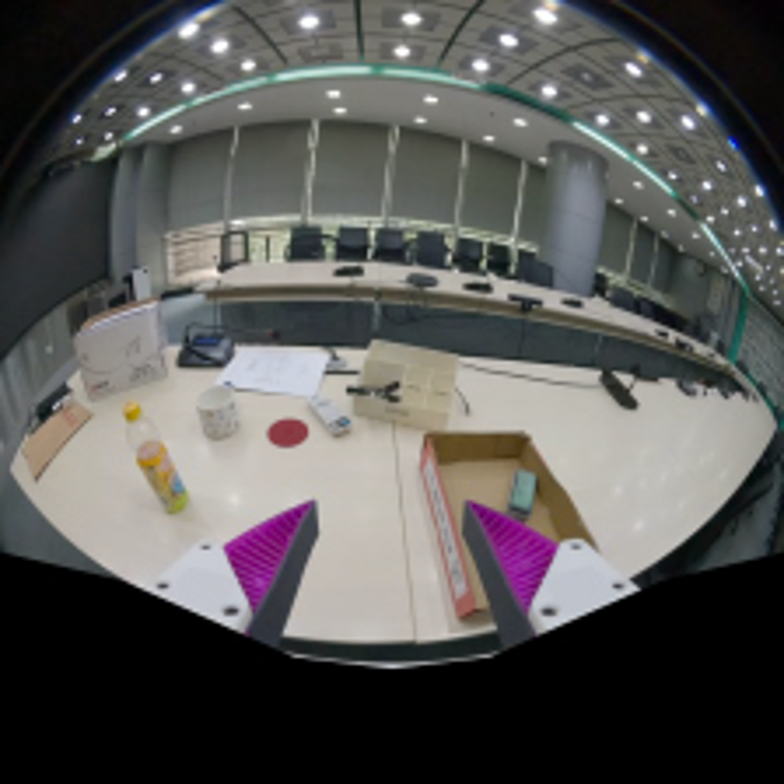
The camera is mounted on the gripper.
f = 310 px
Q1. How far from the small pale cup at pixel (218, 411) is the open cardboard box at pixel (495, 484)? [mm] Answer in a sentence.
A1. The segment joining the open cardboard box at pixel (495, 484) and the small pale cup at pixel (218, 411) has a length of 564 millimeters.

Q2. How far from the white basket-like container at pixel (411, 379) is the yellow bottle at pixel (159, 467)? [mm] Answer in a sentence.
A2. The segment joining the yellow bottle at pixel (159, 467) and the white basket-like container at pixel (411, 379) has a length of 569 millimeters.

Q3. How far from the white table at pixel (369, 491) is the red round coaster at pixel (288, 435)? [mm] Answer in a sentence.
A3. The segment joining the red round coaster at pixel (288, 435) and the white table at pixel (369, 491) has a length of 220 millimeters.

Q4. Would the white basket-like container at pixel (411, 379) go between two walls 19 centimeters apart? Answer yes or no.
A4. no

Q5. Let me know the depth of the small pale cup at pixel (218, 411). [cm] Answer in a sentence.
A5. In camera coordinates, the small pale cup at pixel (218, 411) has a depth of 54.4 centimeters.

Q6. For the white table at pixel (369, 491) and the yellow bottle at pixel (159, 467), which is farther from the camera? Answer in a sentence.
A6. Of the white table at pixel (369, 491) and the yellow bottle at pixel (159, 467), the one with the larger depth is the white table.

